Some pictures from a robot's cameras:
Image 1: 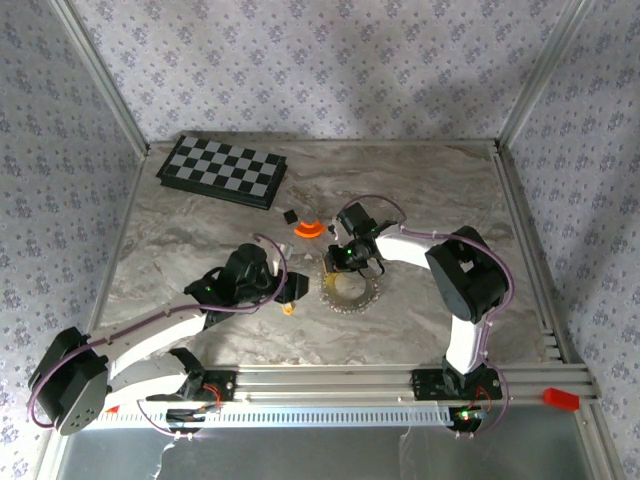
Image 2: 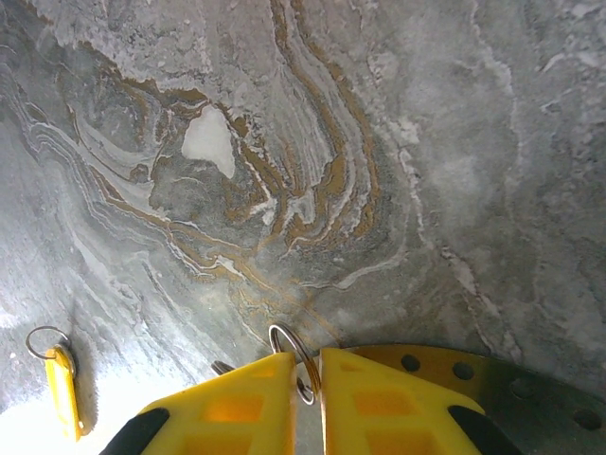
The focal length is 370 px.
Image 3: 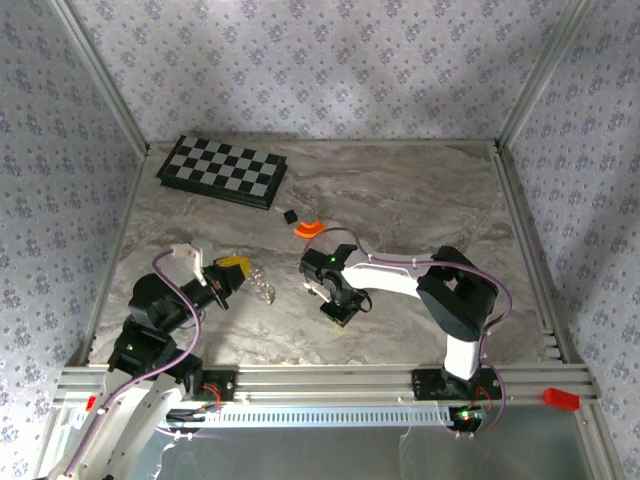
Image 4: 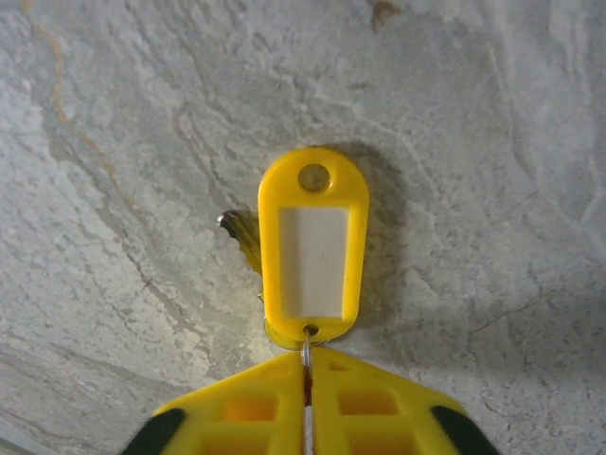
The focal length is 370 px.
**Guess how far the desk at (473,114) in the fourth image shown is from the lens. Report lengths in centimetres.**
6.5

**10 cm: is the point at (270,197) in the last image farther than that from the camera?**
No.

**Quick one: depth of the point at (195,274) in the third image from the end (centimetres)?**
11.9

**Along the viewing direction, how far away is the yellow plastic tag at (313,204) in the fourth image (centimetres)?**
7.2

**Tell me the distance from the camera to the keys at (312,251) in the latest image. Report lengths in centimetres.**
8.1

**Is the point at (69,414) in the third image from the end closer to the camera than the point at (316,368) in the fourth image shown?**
No.

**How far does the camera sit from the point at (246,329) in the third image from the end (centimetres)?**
11.2

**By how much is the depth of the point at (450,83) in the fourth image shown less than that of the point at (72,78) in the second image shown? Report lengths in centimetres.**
7.2

